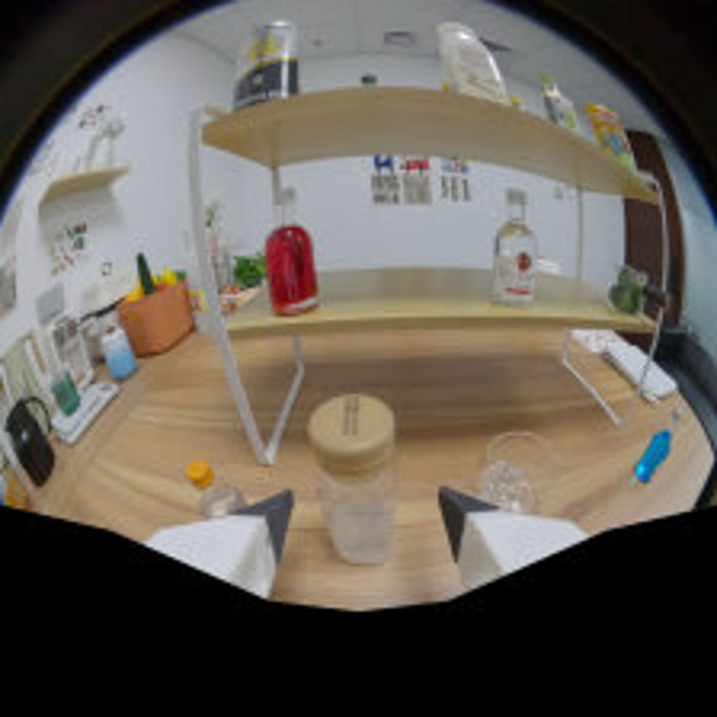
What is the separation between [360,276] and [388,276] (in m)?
0.04

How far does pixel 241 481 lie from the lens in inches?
10.13

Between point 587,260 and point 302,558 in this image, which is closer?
point 302,558

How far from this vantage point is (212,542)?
0.07 metres

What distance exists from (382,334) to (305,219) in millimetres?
1613

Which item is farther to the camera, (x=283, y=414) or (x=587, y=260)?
(x=587, y=260)

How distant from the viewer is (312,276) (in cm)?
20.8

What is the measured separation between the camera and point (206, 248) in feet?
0.55

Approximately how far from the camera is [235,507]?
0.544 ft

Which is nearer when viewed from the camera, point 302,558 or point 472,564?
point 472,564

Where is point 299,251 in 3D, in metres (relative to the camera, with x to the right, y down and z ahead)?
(-0.044, -0.080, 0.191)

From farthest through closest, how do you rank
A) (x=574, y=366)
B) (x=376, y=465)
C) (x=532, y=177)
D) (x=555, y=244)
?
(x=555, y=244)
(x=532, y=177)
(x=574, y=366)
(x=376, y=465)

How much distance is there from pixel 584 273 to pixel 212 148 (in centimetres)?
307.8

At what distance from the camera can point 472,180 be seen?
5.222 ft

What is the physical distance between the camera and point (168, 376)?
0.47m

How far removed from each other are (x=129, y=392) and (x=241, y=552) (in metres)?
0.56

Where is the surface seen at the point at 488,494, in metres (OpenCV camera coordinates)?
(0.090, 0.093, 0.163)

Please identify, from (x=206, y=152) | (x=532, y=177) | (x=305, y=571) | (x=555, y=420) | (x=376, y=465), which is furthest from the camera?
(x=532, y=177)

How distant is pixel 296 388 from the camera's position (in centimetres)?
40.3

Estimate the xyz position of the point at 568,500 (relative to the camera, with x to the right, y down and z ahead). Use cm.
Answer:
(20.9, 14.0, 19.0)

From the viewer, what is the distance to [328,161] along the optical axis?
62.36 inches

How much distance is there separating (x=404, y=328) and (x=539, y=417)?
253mm

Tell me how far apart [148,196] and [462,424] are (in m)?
1.35
